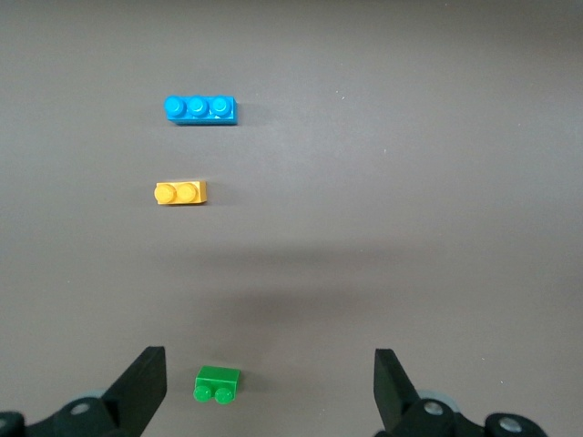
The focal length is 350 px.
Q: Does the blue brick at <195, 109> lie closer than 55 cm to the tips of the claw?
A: Yes
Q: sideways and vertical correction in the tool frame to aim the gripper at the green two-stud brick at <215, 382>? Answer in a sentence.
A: Shift 11.1 cm to the left and 21.4 cm down.
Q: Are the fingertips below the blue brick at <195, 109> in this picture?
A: Yes.
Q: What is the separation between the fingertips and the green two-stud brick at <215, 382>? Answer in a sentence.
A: Distance is 42.8 cm.
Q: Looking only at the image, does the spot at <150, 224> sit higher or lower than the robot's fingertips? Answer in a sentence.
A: In the image, the spot at <150, 224> appears higher than the robot's fingertips.
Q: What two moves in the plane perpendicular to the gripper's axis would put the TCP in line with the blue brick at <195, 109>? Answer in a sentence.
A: The sideways and vertical offset from the gripper's axis to the blue brick at <195, 109> is 12.6 cm to the left and 18.8 cm up.
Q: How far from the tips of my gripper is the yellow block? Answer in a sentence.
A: It's 37.5 cm.
